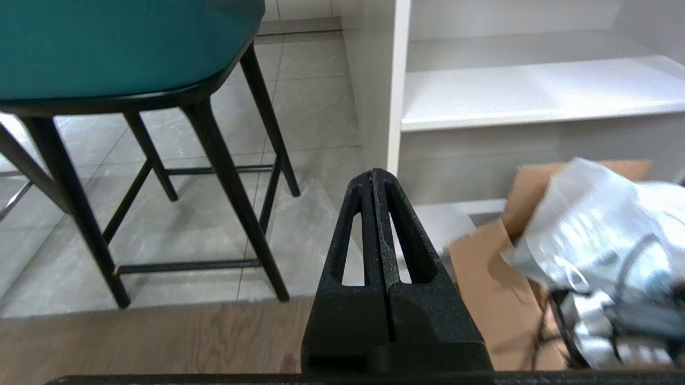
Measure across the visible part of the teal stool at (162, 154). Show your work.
True size ≈ 51.7 cm
Edges: (40, 154), (287, 154)
Size in pixels = 287 − 40 = 247 px
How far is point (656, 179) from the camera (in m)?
0.71
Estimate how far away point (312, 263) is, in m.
0.91
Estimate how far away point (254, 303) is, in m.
0.84
